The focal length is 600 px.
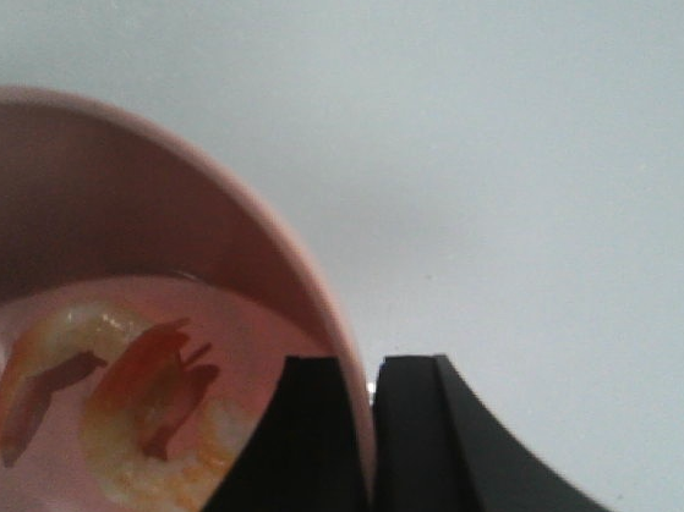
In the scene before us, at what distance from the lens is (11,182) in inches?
5.45

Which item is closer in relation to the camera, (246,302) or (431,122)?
(246,302)

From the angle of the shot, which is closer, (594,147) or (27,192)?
(27,192)

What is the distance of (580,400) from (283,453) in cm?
16.9

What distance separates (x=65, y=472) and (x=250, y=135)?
0.368 feet

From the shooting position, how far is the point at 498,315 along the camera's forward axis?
21.5cm

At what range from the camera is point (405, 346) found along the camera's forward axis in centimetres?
21.1

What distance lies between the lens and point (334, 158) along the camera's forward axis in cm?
20.3

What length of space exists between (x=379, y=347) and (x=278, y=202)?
61mm

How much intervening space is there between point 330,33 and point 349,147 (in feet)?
0.13

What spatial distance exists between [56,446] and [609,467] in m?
0.18

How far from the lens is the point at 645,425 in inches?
8.79

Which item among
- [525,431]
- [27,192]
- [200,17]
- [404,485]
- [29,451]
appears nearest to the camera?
[404,485]

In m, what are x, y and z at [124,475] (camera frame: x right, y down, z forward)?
(-0.058, 0.059, 0.165)

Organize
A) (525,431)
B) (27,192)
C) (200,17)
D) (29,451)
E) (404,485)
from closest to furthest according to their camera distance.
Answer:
(404,485)
(27,192)
(29,451)
(200,17)
(525,431)

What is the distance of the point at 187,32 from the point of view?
19.6 cm

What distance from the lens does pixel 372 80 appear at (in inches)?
8.05

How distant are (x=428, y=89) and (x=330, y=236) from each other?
0.202 feet

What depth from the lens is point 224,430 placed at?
0.17m

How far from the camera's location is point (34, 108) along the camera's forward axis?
0.18 m

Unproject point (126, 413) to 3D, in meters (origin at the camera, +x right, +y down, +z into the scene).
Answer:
(-0.059, 0.043, 0.168)

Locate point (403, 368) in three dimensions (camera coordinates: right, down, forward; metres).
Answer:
(0.011, 0.019, 0.104)
